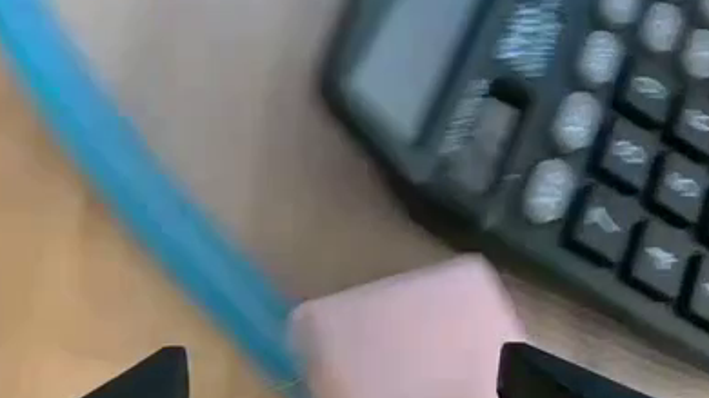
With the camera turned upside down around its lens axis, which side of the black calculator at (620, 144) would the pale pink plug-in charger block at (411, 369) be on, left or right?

right

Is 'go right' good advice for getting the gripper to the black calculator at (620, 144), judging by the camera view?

yes

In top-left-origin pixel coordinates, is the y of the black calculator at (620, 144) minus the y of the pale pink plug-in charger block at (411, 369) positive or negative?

negative

